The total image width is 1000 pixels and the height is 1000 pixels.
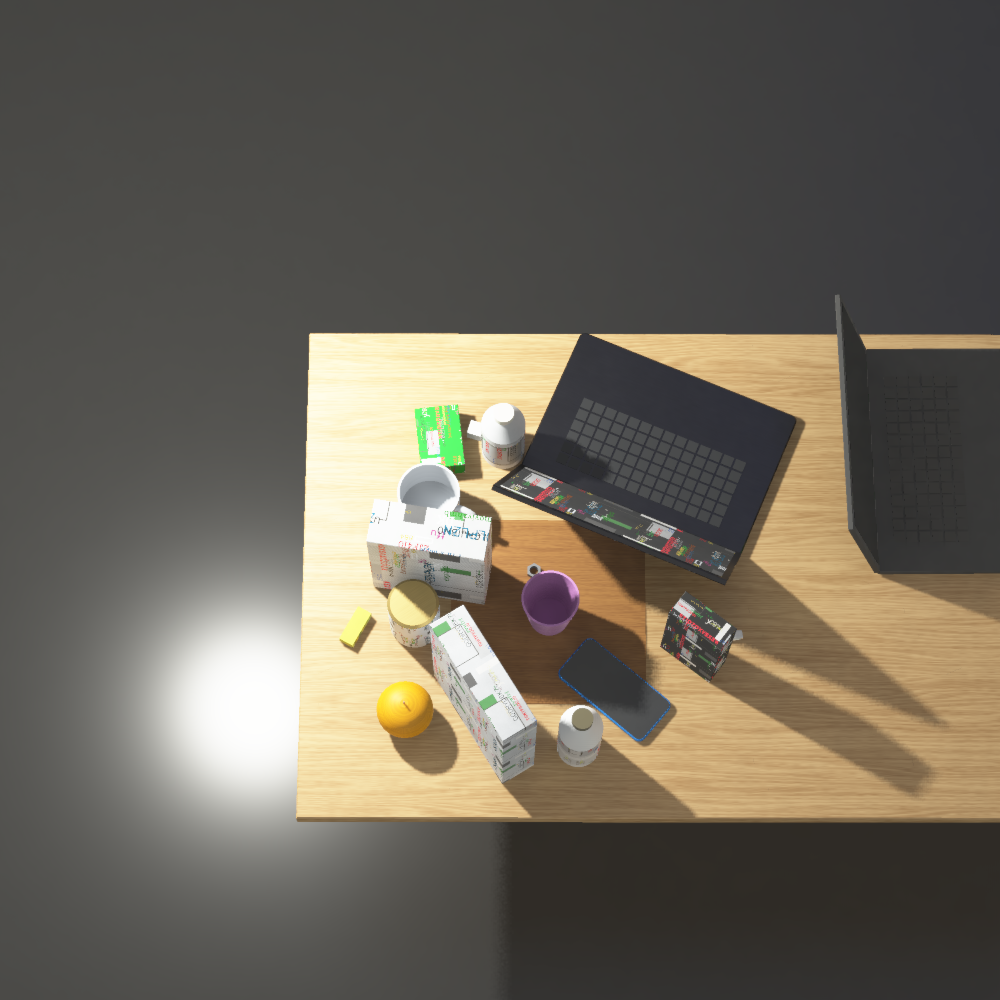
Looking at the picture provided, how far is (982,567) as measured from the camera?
350.5 cm

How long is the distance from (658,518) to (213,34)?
1.70m

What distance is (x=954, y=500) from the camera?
11.608 feet

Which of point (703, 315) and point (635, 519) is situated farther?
point (703, 315)

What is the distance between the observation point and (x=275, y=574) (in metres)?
4.33

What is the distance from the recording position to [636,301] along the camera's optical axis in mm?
4508

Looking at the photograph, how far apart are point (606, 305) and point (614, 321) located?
36mm

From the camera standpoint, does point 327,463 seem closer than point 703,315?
Yes

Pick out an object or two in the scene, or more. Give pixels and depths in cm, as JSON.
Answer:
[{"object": "laptop", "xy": [652, 458], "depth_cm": 355.8}, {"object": "box", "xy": [483, 694], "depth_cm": 316.8}]

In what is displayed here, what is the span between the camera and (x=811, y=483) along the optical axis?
140.10 inches

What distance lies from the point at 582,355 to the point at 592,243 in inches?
38.42

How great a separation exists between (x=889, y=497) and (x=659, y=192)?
1.23 m

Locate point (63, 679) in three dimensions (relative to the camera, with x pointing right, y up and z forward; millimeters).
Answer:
(-784, -322, 4268)

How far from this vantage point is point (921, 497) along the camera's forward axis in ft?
11.61

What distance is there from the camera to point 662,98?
15.244 feet

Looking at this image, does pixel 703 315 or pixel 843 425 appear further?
pixel 703 315

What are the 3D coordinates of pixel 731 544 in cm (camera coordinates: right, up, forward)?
(34.3, -6.6, 351.5)

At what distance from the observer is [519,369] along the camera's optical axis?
3616mm
